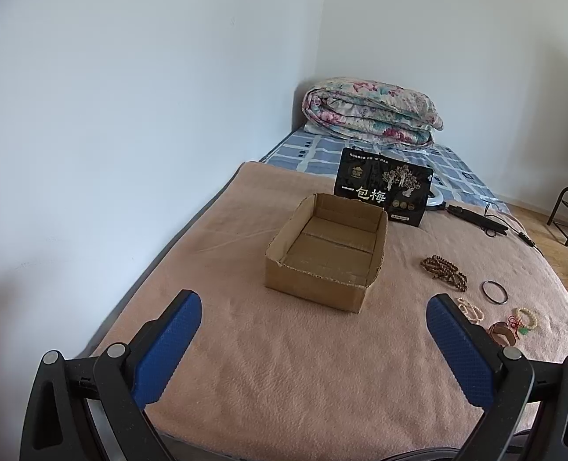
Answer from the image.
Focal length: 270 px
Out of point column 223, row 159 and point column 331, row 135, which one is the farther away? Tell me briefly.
Point column 331, row 135.

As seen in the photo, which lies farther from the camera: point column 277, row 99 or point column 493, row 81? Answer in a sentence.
Point column 493, row 81 is farther.

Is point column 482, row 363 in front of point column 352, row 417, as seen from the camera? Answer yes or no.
yes

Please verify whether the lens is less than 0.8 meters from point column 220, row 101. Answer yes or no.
yes

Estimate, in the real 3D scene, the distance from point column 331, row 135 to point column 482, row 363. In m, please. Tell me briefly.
approx 1.380 meters

